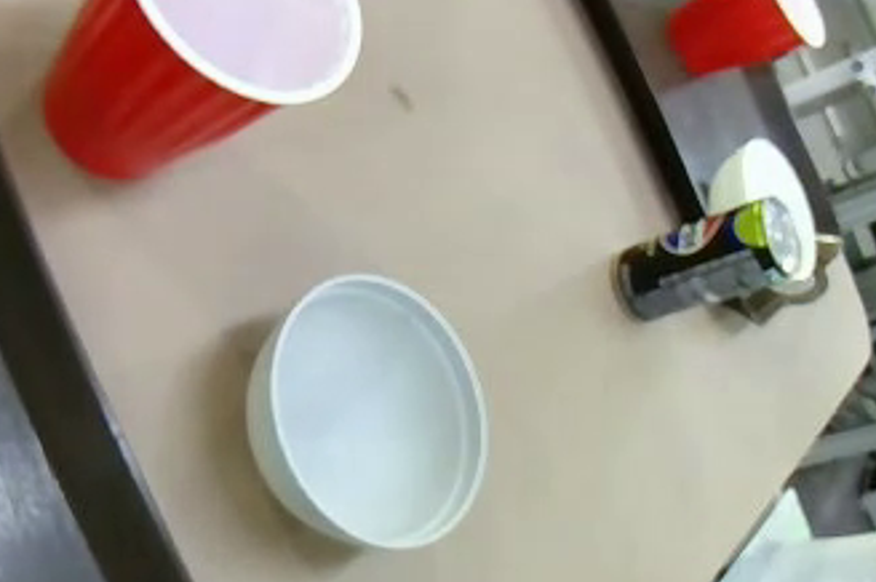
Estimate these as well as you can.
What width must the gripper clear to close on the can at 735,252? roughly 5.3 centimeters
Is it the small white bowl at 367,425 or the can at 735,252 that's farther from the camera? the can
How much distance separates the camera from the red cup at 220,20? roughly 34.8 centimeters
